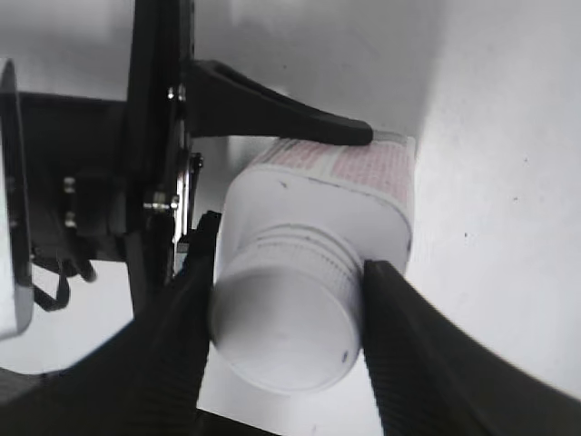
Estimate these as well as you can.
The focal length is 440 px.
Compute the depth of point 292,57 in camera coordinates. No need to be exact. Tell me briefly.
Along the camera's viewing axis, point 292,57 is 19 cm out.
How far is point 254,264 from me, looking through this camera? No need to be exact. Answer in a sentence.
Seen from the camera, point 254,264 lies at a depth of 10 cm.
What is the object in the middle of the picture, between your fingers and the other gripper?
A small bottle with a cap.
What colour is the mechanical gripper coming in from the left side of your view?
The gripper on the left is black.
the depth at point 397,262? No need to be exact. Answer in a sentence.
The distance from the camera to point 397,262 comes out to 12 cm.
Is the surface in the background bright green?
No, it's whitish grey.
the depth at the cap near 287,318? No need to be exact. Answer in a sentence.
The distance between the lens and the cap near 287,318 is 10 cm.
